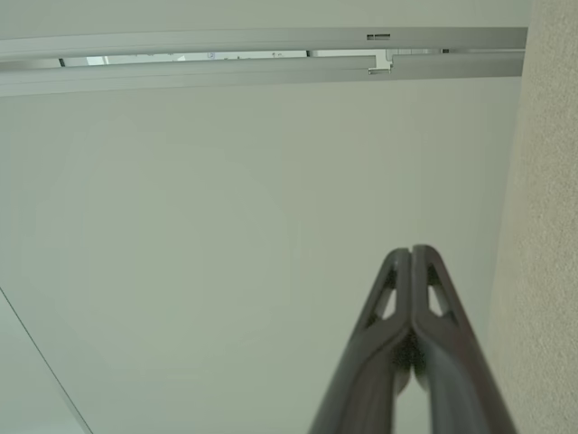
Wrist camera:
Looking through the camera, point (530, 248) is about 32 centimeters away.
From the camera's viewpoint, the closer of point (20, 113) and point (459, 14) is point (459, 14).
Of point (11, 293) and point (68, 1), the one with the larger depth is point (11, 293).
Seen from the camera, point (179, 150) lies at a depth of 76 centimeters.
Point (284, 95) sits 70 centimeters from the camera.
